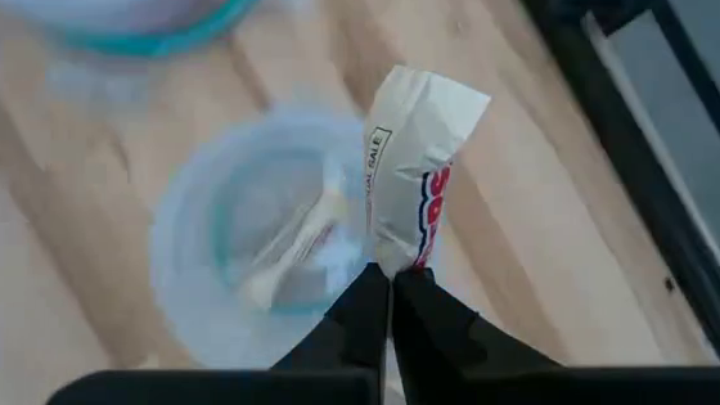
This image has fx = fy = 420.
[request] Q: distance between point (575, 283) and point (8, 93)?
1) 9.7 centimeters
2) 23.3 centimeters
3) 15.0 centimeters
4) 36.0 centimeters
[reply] 4
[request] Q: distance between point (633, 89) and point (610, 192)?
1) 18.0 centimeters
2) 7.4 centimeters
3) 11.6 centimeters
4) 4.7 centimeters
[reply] 2
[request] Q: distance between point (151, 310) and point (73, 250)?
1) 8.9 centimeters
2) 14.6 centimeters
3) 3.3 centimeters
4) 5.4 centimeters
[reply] 4
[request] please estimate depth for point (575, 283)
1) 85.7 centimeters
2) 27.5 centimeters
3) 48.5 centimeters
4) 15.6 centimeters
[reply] 2
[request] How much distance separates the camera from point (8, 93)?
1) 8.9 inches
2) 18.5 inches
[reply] 1
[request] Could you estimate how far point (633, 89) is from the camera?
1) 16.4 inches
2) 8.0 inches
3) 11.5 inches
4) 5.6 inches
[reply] 3
